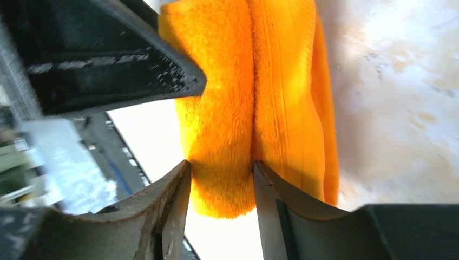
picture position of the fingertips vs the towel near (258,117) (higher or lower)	Lower
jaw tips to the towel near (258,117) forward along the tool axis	1 centimetre
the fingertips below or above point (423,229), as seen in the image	Above
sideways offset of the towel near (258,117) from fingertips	Right by 2 centimetres
